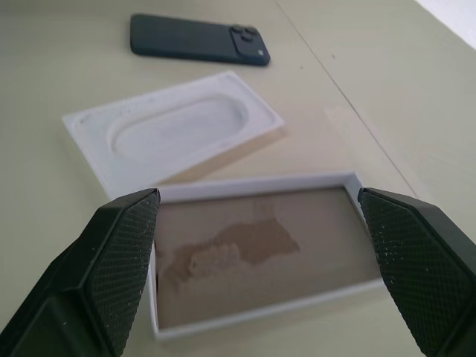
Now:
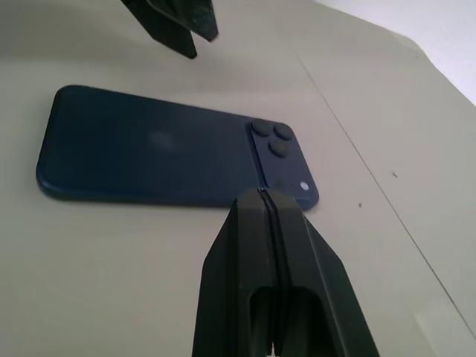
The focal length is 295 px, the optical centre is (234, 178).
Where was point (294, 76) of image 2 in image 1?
[259, 10]
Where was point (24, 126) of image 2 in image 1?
[108, 38]
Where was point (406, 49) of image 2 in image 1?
out of view
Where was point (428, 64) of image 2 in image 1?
out of view
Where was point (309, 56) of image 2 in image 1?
out of view
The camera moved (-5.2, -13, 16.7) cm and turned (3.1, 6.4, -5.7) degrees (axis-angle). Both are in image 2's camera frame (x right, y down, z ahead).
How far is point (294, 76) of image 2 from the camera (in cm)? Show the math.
Same point in image 1: (259, 10)
Lens distortion: small
Corrected for the turn = (259, 10) rotated by (-3.1, -6.4, 5.7) degrees = (241, 33)
Disparity in x = 241 - 294 = -53 px
Pixels from centre = 241 - 234 = 7 px
Depth = (focal length * move right - pixels from centre * move ahead) / disparity = (295 * (-5.2) - 7 * 16.7) / (-53) = (-1534 - 116.9) / (-53) = -1650.9 / (-53) = 31.1 cm
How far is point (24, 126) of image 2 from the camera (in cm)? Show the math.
Same point in image 1: (108, 38)
Lens distortion: small
Corrected for the turn = (108, 38) rotated by (-3.1, -6.4, 5.7) degrees = (85, 37)
Disparity in y = 37 - 126 = -89 px
Pixels from centre = 37 - 178 = -141 px
Depth = (focal length * move down - pixels from centre * move ahead) / disparity = (295 * (-13) - (-141) * 16.7) / (-89) = (-3835 - (-2354.7)) / (-89) = -1480.3 / (-89) = 16.6 cm
